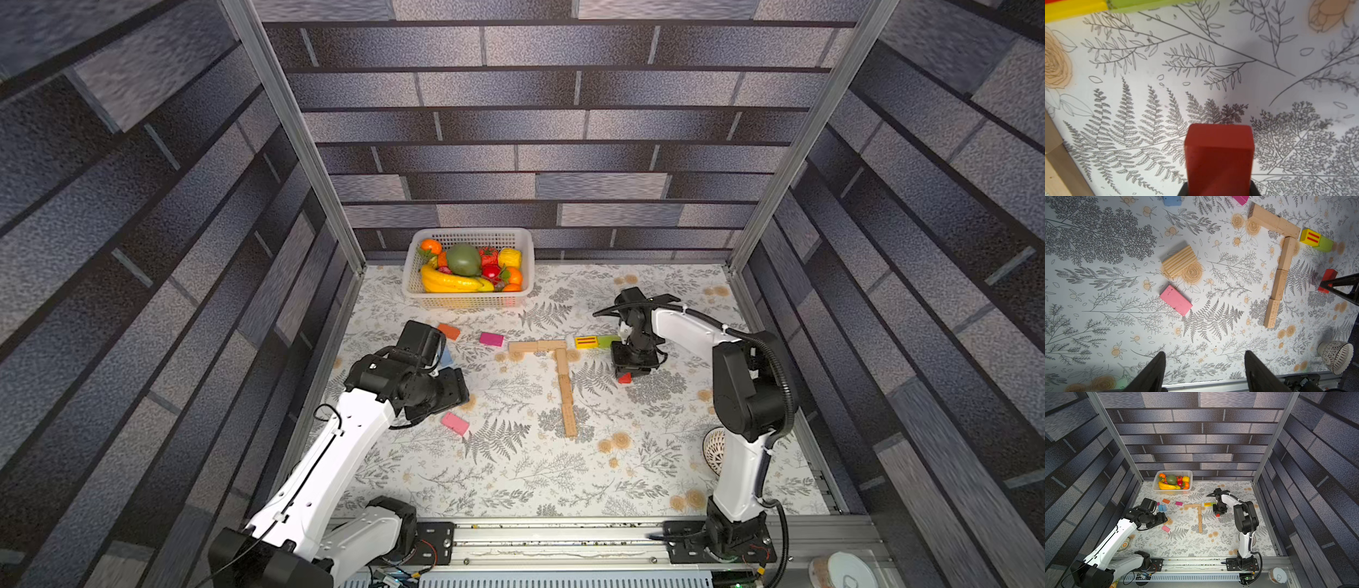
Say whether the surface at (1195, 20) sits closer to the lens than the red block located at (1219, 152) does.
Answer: No.
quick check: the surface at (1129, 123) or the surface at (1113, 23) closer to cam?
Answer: The surface at (1113, 23).
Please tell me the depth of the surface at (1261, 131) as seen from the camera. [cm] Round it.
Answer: 11 centimetres.
